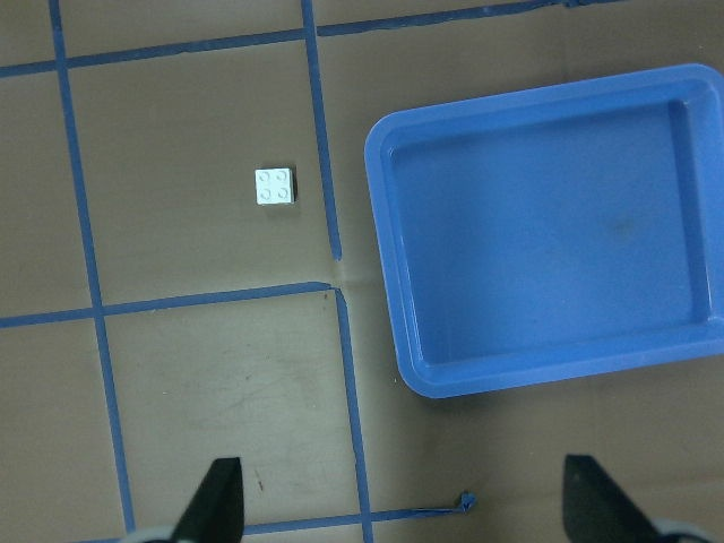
Pixel 649,279 has a depth from the camera of 50.6 cm.
Pixel 432,108 has a depth from the camera of 46.6 cm.
Pixel 523,170 has a depth from the camera of 50.0 cm.
Pixel 544,326 has a depth from the camera of 51.0 cm.
